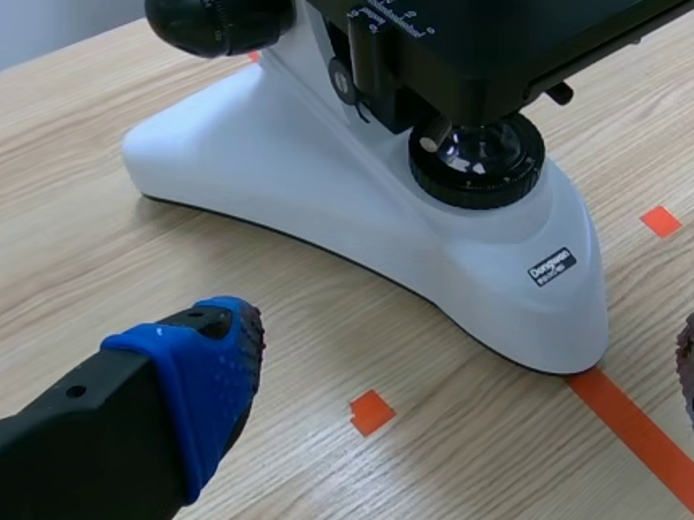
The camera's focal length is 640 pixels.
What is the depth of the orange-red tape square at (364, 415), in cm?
32.0
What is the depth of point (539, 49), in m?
0.181
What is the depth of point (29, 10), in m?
1.164
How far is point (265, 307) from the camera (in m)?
0.353
